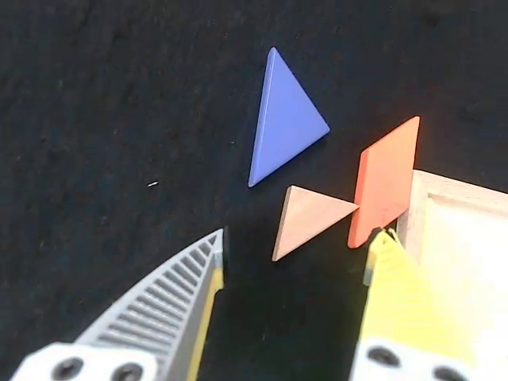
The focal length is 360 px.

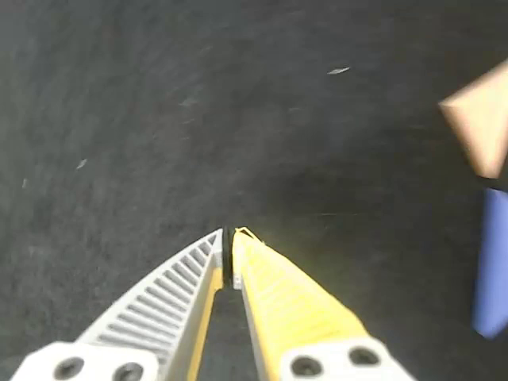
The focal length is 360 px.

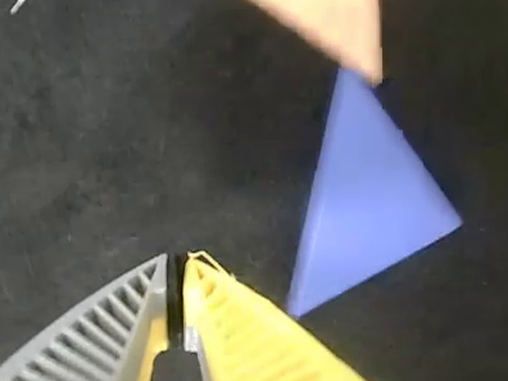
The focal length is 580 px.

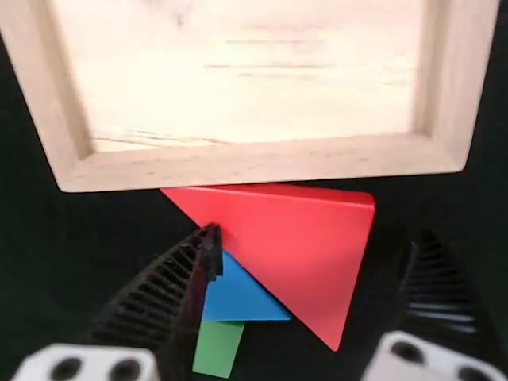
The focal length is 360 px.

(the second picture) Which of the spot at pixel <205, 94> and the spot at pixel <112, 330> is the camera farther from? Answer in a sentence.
Of the spot at pixel <205, 94> and the spot at pixel <112, 330>, the more remote from the camera is the spot at pixel <205, 94>.
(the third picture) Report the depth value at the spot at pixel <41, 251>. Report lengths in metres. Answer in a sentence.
As far as I can tell, the spot at pixel <41, 251> is 0.143 m from the camera.
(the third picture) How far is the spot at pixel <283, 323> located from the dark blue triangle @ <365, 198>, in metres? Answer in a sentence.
The spot at pixel <283, 323> and the dark blue triangle @ <365, 198> are 0.046 m apart.
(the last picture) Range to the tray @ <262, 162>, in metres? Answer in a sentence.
The tray @ <262, 162> appears at a camera distance of 0.116 m.
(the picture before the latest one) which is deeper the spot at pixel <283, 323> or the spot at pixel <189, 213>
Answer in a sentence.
Between the spot at pixel <283, 323> and the spot at pixel <189, 213>, the object deeper in the scene is the spot at pixel <189, 213>.
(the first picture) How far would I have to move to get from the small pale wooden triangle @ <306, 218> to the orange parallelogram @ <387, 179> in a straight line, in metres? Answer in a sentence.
The actual distance between the small pale wooden triangle @ <306, 218> and the orange parallelogram @ <387, 179> is close to 0.048 m.
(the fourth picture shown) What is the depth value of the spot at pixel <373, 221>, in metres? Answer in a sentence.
The estimated depth of the spot at pixel <373, 221> from the camera is 0.131 m.
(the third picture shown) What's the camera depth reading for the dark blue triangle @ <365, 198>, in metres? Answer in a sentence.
As far as I can tell, the dark blue triangle @ <365, 198> is 0.142 m from the camera.
